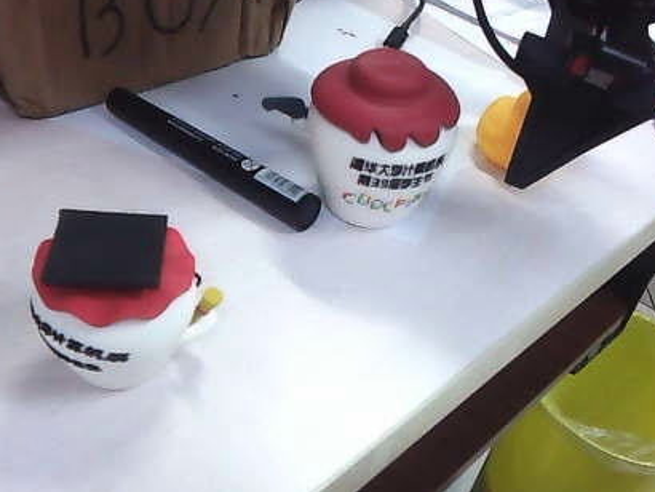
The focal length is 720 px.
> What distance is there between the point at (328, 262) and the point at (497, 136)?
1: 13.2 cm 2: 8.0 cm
1
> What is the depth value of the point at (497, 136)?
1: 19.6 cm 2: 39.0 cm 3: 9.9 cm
2
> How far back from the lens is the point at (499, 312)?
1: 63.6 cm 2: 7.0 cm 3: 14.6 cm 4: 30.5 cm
4
